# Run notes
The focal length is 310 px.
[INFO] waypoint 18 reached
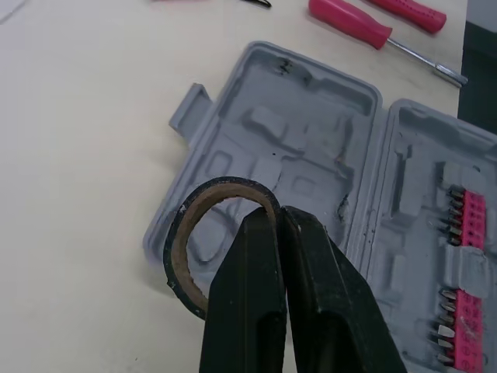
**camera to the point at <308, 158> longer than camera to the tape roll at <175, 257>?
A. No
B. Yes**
B.

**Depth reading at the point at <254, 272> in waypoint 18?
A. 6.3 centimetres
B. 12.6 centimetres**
A.

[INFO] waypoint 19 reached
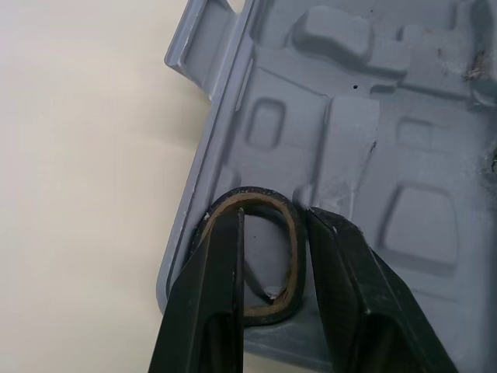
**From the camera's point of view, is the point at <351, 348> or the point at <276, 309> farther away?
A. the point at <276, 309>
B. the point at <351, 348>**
A.

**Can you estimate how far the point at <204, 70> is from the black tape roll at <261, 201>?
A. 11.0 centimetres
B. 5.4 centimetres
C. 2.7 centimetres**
B.

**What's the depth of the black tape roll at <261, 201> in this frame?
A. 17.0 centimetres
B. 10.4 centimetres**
B.

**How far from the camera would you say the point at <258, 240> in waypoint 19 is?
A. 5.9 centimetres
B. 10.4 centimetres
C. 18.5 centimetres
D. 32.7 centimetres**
B.

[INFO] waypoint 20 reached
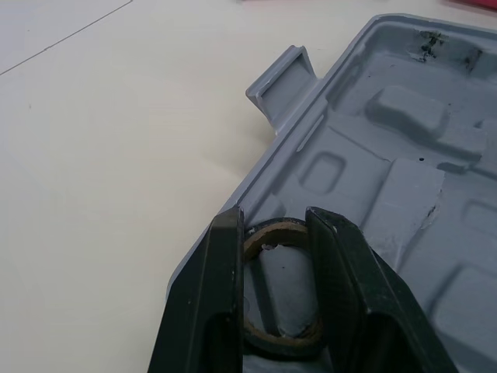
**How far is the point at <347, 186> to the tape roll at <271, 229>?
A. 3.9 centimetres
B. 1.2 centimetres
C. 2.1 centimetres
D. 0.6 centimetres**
A.

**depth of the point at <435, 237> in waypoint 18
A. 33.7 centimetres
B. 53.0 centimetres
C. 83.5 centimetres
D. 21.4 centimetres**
D.

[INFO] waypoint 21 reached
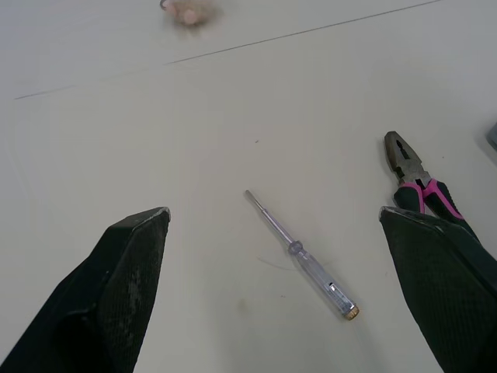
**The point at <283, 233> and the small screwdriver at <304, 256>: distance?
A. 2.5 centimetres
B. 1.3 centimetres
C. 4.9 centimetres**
A.

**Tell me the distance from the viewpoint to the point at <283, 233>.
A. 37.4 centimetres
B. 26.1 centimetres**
B.

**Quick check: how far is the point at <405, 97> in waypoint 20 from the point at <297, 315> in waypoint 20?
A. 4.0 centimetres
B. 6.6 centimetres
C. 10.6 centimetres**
C.

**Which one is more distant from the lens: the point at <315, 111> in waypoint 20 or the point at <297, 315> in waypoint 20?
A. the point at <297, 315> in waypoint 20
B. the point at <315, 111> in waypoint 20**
B.

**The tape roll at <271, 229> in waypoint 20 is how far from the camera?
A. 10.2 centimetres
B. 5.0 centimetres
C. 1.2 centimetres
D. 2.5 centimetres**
A.

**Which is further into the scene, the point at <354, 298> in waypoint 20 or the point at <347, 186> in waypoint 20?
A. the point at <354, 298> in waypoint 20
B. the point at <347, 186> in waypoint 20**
B.

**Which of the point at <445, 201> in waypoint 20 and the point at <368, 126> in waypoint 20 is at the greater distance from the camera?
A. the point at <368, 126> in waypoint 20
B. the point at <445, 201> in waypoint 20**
A.

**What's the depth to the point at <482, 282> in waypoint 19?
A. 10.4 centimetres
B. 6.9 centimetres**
A.

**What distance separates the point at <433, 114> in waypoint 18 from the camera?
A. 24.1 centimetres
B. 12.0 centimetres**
A.

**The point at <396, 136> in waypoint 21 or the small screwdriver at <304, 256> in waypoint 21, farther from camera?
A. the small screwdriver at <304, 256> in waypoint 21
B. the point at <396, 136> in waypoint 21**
B.

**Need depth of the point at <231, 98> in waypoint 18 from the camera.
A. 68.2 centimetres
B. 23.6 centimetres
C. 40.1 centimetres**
B.

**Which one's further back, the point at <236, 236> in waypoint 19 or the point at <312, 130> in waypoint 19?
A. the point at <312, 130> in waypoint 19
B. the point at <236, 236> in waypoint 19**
A.

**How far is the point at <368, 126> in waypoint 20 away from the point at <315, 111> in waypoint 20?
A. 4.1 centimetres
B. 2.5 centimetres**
B.

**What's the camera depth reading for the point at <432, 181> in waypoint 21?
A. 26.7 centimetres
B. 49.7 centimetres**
A.

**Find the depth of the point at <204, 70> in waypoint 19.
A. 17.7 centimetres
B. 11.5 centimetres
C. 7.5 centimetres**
B.

